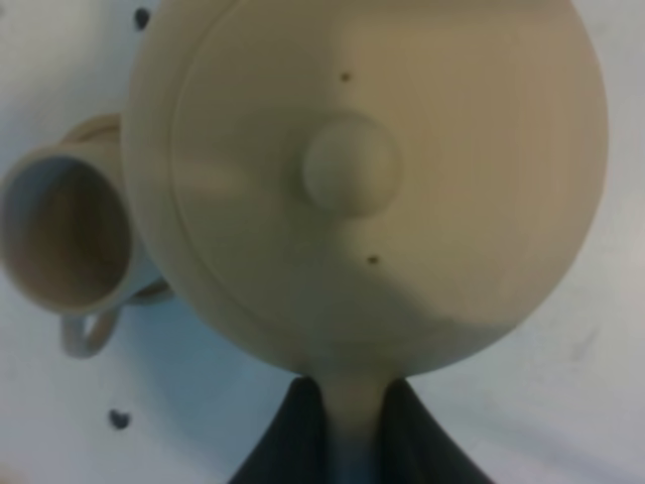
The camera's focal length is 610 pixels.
Query: Find the distance between pixel column 28, row 322 and the camera. Measure in millimeters. Leave out the unit.
Result: 270
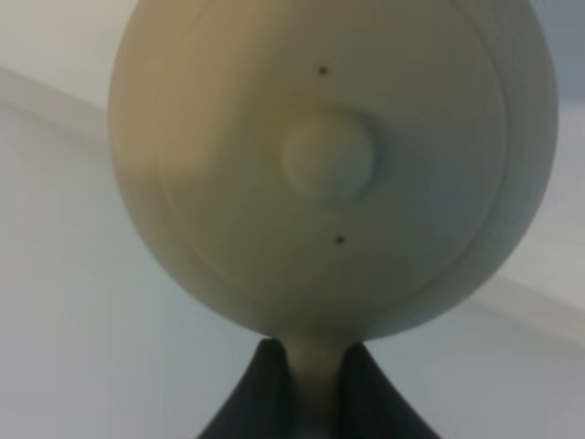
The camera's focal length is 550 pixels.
Query: Find the distance between pixel column 240, row 394 and the camera. Measure in millimeters. Leave out the unit.
Result: 97
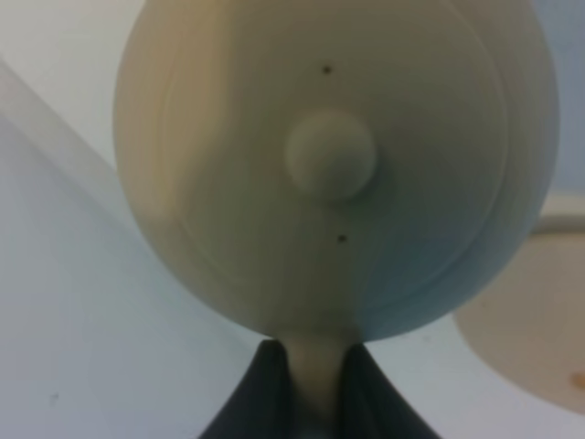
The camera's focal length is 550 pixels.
Query: Find the distance between pixel column 90, row 96 and the camera. Measure in millimeters. Leave out the unit.
Result: 264
